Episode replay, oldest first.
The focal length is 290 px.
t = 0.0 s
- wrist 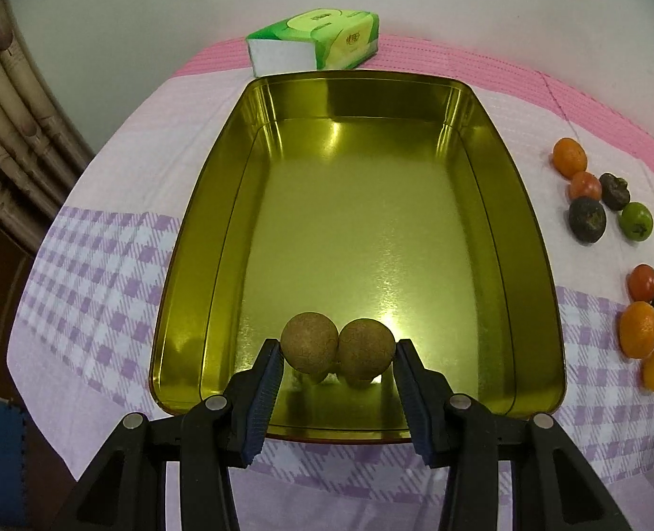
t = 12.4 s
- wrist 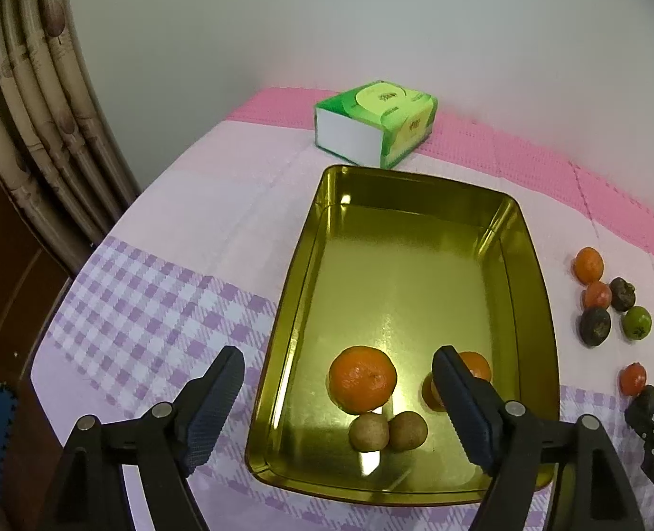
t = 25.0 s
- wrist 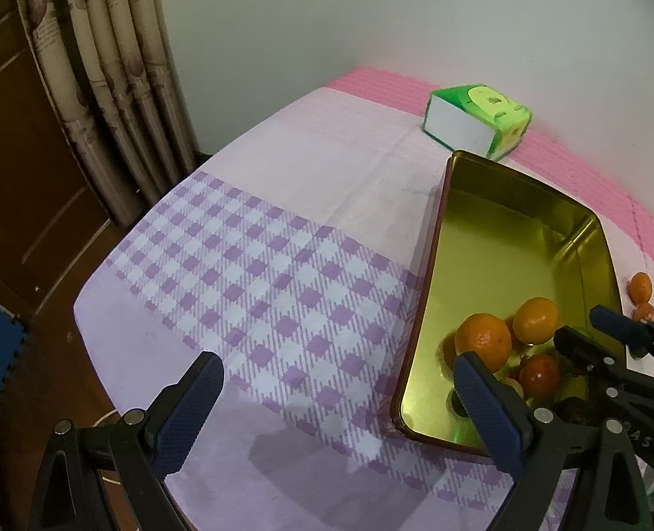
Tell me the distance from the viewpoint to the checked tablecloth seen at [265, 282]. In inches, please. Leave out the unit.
8.4
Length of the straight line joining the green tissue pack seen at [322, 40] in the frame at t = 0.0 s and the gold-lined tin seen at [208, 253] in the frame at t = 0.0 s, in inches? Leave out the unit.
8.7
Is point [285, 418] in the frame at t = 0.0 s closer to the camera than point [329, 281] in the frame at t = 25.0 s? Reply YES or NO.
YES
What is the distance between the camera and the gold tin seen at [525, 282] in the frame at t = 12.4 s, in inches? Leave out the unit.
7.6
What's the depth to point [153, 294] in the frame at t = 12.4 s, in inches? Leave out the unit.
8.9
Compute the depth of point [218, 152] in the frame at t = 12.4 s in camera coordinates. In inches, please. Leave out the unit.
13.6
